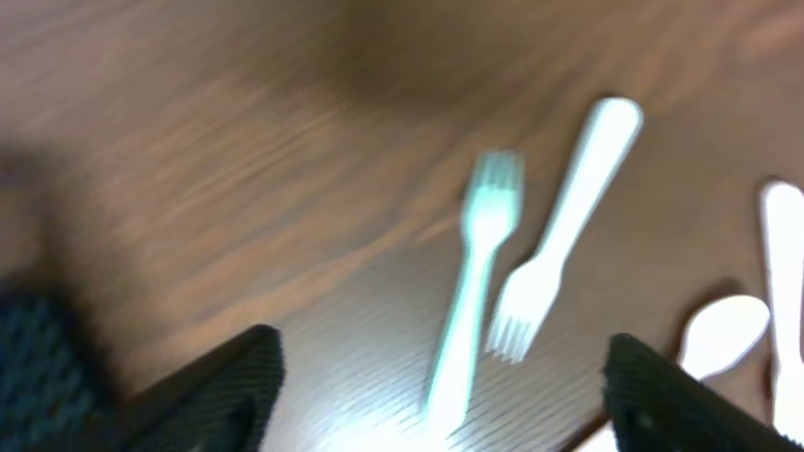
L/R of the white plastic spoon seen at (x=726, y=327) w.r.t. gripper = right
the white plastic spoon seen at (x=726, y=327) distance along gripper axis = 13 cm
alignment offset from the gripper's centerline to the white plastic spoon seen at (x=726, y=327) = right by 16 cm; down by 10 cm
